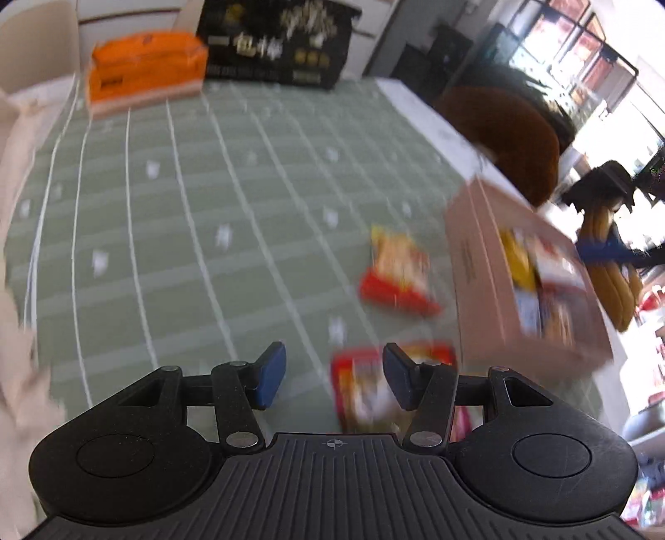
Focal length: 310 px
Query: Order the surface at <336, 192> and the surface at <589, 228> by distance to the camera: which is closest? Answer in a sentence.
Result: That would be the surface at <336, 192>.
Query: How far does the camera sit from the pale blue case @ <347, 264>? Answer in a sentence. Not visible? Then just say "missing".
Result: missing
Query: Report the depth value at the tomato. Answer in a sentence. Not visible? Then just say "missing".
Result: missing
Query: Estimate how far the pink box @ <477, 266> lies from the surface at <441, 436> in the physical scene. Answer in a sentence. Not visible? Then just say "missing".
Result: That's roughly 230 millimetres.
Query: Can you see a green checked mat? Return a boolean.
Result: true
